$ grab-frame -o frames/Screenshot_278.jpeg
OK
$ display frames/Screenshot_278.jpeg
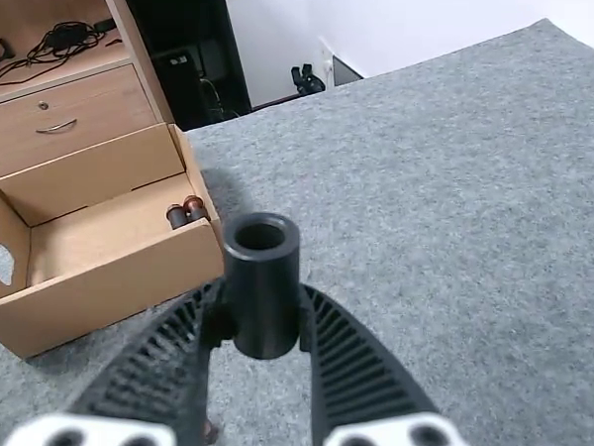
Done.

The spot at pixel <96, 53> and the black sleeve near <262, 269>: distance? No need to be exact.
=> about 1268 millimetres
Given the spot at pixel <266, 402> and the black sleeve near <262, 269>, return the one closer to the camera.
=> the black sleeve near <262, 269>
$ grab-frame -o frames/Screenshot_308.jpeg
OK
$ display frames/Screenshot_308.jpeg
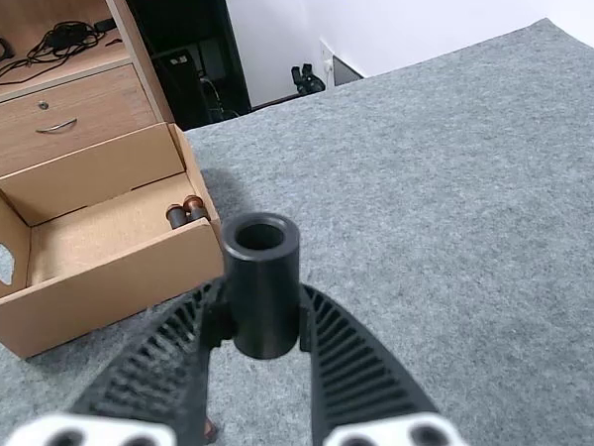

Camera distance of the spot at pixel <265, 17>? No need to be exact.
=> about 1536 millimetres
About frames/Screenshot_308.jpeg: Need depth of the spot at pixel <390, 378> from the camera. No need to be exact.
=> about 93 millimetres
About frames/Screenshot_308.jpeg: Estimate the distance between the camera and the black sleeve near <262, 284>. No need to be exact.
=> about 115 millimetres
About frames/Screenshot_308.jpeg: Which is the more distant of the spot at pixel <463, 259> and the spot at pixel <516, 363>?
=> the spot at pixel <463, 259>
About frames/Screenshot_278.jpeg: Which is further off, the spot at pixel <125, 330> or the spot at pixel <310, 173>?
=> the spot at pixel <310, 173>
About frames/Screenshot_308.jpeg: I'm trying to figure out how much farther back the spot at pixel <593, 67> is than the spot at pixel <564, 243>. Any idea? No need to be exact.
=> about 158 millimetres
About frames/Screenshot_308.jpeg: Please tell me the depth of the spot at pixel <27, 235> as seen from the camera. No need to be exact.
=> about 473 millimetres
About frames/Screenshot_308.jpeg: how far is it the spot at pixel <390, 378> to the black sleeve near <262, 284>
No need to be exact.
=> about 39 millimetres
